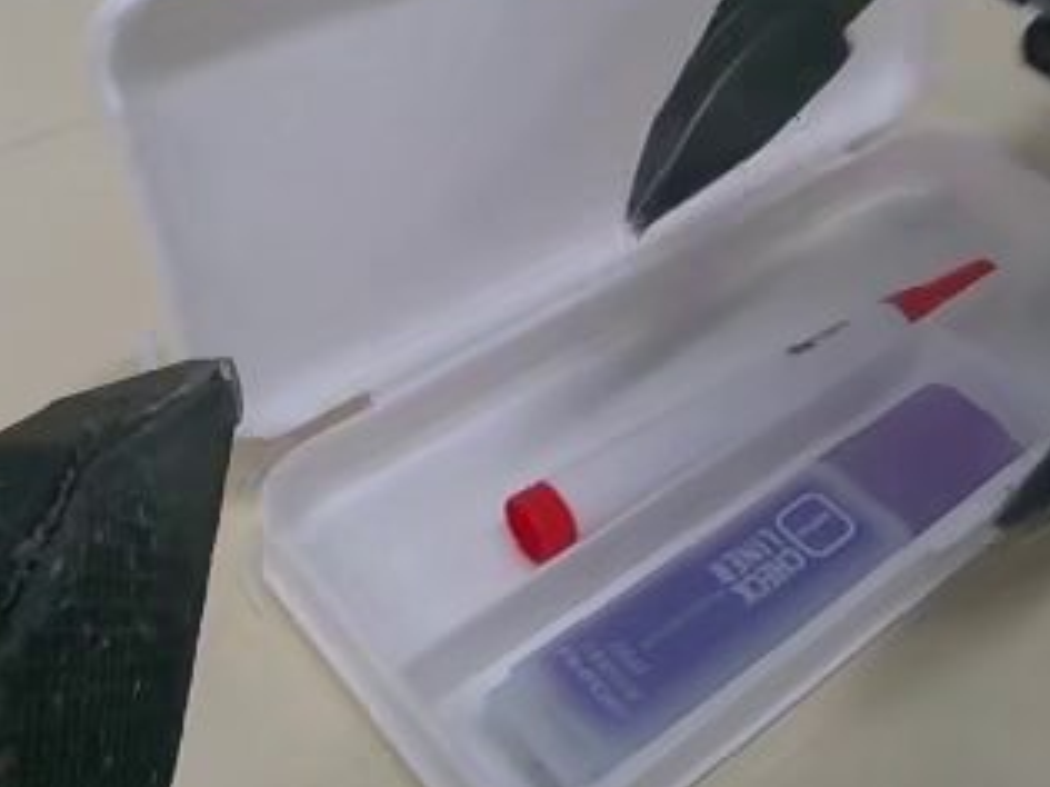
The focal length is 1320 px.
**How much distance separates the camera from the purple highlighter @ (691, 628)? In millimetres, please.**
226 mm.

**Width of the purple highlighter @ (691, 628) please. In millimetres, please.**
22 mm

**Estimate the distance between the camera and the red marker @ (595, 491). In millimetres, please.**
Somewhere near 258 mm.

